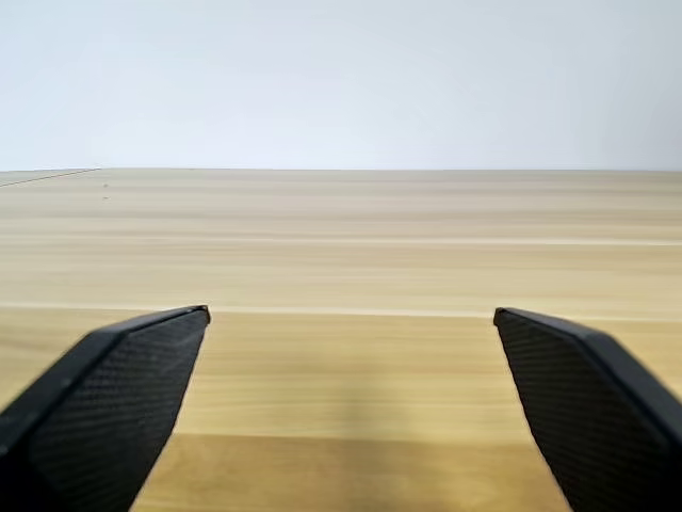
(1) Please report the distance between the lens and the spot at (181, 300). Answer in millimeters.
Solution: 231 mm.
(2) Please report the distance between the lens and the spot at (285, 52). Answer in millimeters.
Solution: 488 mm.
(3) Please report the distance between the lens and the spot at (249, 404). Answer in millimeters.
Solution: 150 mm.
(4) Please report the distance between the lens and the spot at (285, 448). Answer in millimeters.
Solution: 132 mm.
(5) Please report the distance between the lens and the spot at (650, 19). Answer in millimeters.
Solution: 468 mm.
